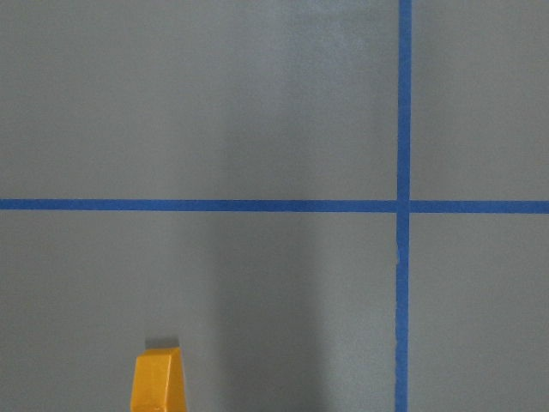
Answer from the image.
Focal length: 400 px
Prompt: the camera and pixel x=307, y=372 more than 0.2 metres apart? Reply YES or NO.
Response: YES

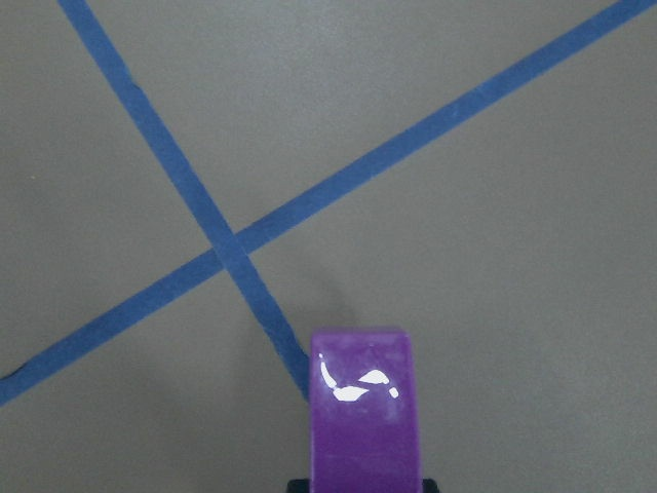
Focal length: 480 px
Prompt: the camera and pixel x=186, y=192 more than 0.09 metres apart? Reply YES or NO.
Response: YES

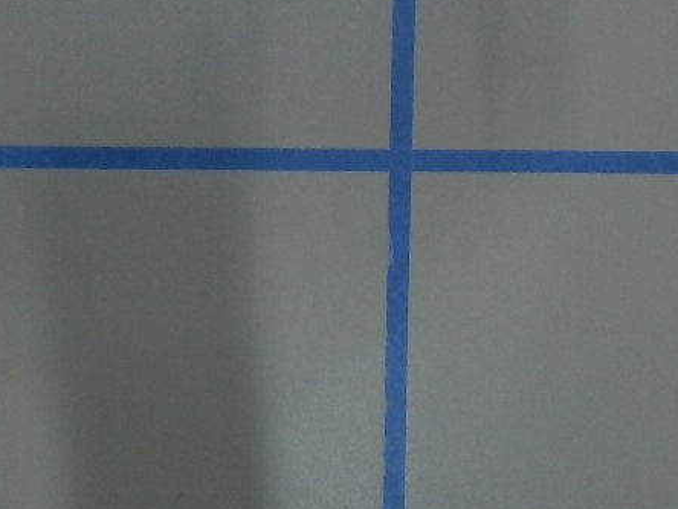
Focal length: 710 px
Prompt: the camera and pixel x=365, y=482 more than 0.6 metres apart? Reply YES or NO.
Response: NO

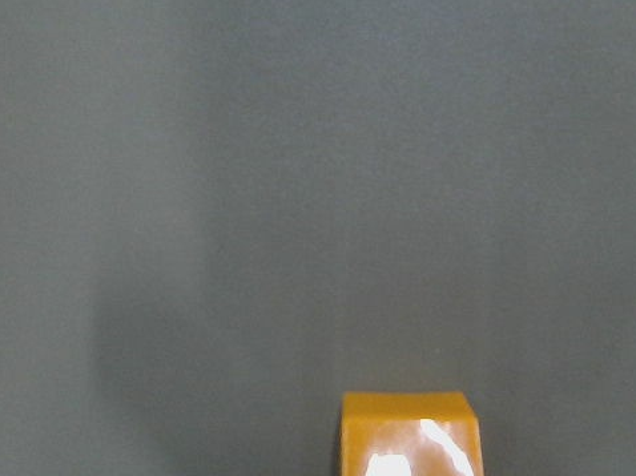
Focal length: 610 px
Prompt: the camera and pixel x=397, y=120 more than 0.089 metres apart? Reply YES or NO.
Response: YES

